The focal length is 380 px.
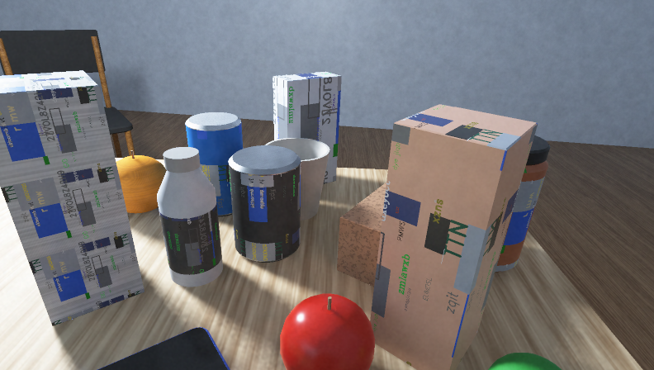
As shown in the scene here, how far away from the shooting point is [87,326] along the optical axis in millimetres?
325

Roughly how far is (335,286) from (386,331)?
0.087 meters

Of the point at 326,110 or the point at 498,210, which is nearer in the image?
the point at 498,210

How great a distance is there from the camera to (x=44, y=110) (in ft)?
0.869

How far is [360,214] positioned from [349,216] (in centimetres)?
1.2

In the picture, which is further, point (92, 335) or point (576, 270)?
point (576, 270)

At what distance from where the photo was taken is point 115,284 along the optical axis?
34.3cm

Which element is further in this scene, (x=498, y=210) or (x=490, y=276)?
(x=490, y=276)

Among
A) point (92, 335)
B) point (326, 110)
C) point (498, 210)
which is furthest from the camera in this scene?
point (326, 110)

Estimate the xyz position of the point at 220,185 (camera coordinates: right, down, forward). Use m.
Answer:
(-0.132, 0.000, 0.472)

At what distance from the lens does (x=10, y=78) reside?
290 millimetres

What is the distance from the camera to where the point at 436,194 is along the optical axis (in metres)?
0.239

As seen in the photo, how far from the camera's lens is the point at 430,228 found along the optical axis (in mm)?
250

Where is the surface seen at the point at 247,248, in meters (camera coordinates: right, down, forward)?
(-0.084, 0.067, 0.405)

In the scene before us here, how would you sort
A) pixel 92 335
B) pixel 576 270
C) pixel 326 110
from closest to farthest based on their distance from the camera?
1. pixel 92 335
2. pixel 326 110
3. pixel 576 270

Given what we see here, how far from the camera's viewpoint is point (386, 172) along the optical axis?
2.118ft

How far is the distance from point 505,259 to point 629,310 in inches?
59.35

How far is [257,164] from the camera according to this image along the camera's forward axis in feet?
1.229

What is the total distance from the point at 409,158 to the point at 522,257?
281 millimetres

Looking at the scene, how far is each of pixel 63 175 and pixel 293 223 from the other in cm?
20.8

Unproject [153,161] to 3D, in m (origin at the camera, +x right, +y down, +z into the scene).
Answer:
(-0.220, -0.030, 0.483)

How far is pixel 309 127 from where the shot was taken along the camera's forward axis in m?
0.537

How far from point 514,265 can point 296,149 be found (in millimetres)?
298
